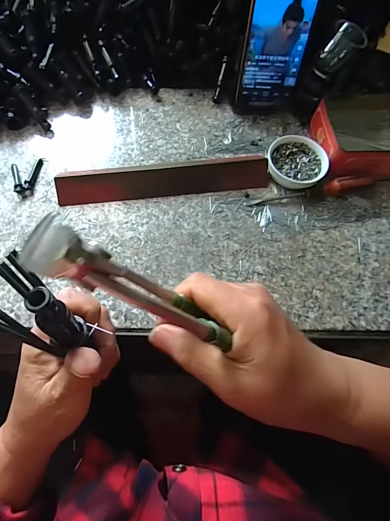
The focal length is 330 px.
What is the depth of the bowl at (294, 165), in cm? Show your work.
Edge pixels: (267, 163), (329, 163)
Physical size parallel to the image plane ≈ 7.8 cm
Size in pixels = 329 − 267 = 62 px
Distance = focal length × physical size ÷ size in pixels = 330 × 7.8 ÷ 62 = 41.5 cm
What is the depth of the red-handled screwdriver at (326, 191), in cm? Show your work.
Edge pixels: (254, 206), (366, 177)
Physical size parallel to the image plane ≈ 13.9 cm
Size in pixels = √((366 − 254)² + (206 − 177)²) = 116 px
Distance = focal length × physical size ÷ size in pixels = 330 × 13.9 ÷ 116 = 39.5 cm
